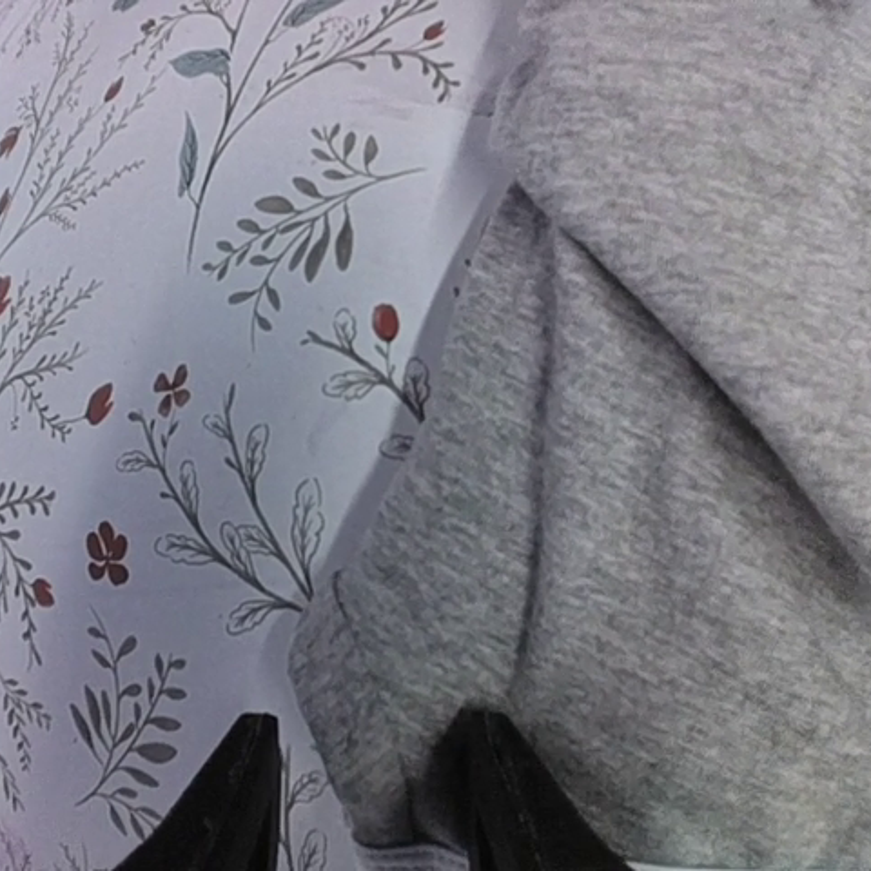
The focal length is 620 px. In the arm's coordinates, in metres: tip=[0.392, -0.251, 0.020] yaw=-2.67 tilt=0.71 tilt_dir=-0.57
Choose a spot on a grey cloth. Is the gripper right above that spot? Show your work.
Grey cloth: pixel (663, 534)
Going straight down, the gripper lands at: (373, 740)
Error right in the image ≈ 0.045 m
Error up in the image ≈ 0.034 m
Image right, in the arm's axes = (cos(yaw), sin(yaw)) = (cos(-2.67), sin(-2.67)) = (-0.891, -0.454)
Image up, in the arm's axes = (-sin(yaw), cos(yaw)) = (0.454, -0.891)
Move = error right × image right + error up × image up = 0.045 × (-0.891, -0.454) + 0.034 × (0.454, -0.891) = (-0.025, -0.051) m
Goal = tip + move = (0.392, -0.251) + (-0.025, -0.051) = (0.367, -0.302) m
Length of the move = √((-0.025)² + (-0.051)²) = 0.057 m
Lined up (within 0.02 m)? 0.057 ≥ 0.02, so no
